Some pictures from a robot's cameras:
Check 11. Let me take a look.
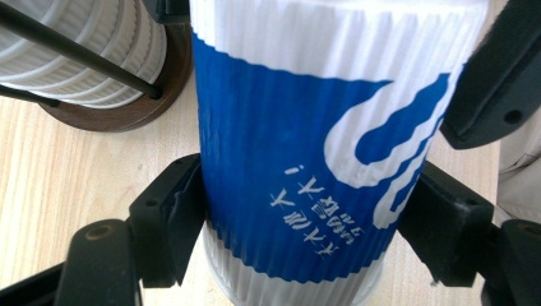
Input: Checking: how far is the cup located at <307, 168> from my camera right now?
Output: 4.9 centimeters
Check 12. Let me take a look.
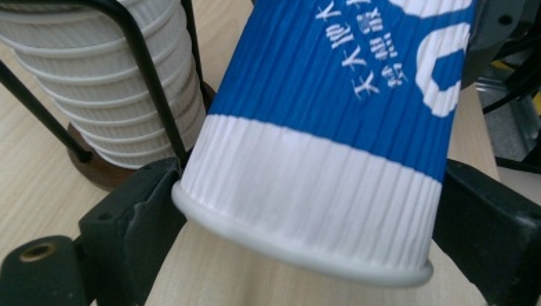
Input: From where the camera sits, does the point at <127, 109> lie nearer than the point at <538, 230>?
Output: no
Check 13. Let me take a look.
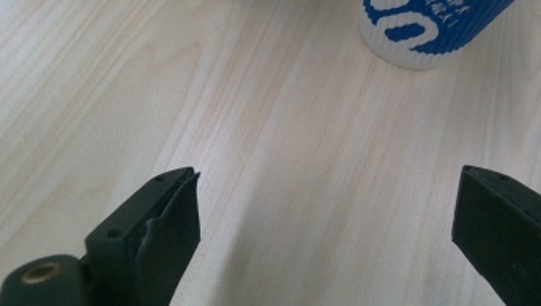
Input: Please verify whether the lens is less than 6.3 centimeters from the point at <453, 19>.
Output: no
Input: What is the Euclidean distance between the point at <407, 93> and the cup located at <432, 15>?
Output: 4.1 centimeters
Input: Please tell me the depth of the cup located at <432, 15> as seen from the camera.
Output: 13.9 centimeters
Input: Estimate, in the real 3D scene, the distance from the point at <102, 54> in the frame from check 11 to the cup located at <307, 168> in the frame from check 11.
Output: 11.4 centimeters
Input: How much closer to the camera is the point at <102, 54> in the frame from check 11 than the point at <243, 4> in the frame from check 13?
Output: 6.8 centimeters
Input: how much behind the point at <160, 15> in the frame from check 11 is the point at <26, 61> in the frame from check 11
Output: 2.8 centimeters
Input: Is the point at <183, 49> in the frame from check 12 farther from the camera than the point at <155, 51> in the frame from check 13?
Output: no
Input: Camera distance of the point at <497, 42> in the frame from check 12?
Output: 7.5 centimeters
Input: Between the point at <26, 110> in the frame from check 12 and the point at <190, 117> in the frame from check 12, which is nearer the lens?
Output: the point at <190, 117> in the frame from check 12
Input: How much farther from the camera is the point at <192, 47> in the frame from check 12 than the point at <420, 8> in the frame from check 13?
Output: 3.2 centimeters
